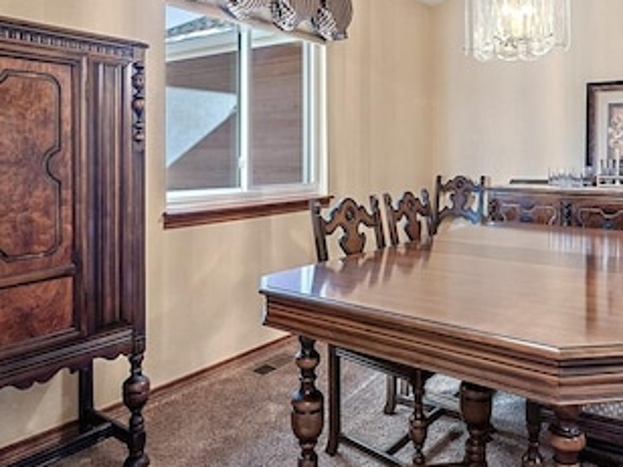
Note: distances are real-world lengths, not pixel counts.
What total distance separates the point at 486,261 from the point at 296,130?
2.06 meters

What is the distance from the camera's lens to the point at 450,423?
2.47 meters

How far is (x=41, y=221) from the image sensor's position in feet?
6.44

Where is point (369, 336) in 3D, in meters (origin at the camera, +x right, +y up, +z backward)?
(0.16, -0.25, -1.43)

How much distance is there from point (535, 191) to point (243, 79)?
2.10m

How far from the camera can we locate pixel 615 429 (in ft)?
4.91

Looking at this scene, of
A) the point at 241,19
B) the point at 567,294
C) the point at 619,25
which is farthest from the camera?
the point at 619,25

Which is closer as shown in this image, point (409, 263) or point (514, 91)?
point (409, 263)

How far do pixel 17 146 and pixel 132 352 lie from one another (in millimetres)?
890

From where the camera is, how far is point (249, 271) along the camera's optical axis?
3.33 m

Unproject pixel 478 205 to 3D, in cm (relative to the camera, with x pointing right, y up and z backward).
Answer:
(113, 20, -356)

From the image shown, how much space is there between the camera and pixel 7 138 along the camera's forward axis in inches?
72.3

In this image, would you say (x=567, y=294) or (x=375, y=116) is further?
(x=375, y=116)

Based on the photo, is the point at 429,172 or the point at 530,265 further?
the point at 429,172

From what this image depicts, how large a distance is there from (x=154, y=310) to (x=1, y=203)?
1.12 meters

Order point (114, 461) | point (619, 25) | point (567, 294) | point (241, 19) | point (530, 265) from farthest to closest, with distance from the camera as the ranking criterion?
point (619, 25)
point (241, 19)
point (114, 461)
point (530, 265)
point (567, 294)

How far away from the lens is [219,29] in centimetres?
325

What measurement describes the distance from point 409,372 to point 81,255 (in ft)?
4.05

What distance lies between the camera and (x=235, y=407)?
9.05 ft

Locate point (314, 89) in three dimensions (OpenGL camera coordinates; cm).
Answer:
(4, 101, -370)

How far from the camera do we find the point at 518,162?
4.29 meters

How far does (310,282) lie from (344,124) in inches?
92.5

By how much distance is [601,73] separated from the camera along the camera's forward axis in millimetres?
3777
